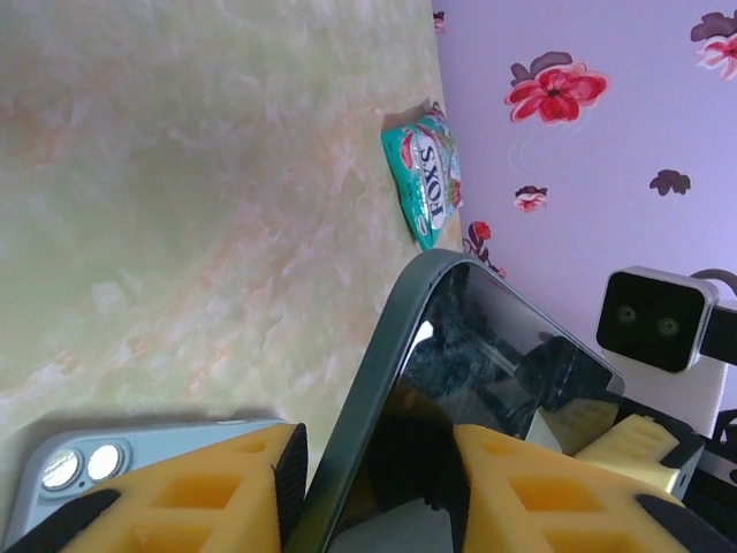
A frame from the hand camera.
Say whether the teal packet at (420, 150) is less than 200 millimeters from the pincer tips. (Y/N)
N.
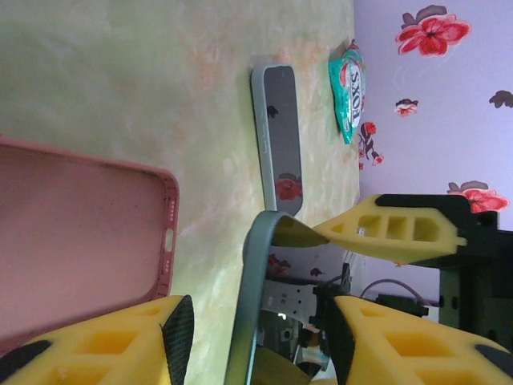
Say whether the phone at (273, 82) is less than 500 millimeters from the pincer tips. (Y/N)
Y.
